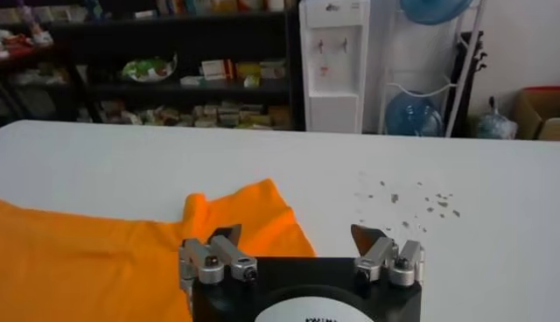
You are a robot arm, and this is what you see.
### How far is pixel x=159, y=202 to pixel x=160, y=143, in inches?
That's roughly 6.8in.

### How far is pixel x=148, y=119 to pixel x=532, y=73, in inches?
That's roughly 93.7in.

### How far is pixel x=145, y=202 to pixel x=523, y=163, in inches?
That's roughly 20.9in.

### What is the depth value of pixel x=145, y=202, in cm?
Somewhere near 40.6cm.

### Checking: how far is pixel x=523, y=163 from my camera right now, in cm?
Maybe 39.1cm.

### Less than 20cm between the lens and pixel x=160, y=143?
nope

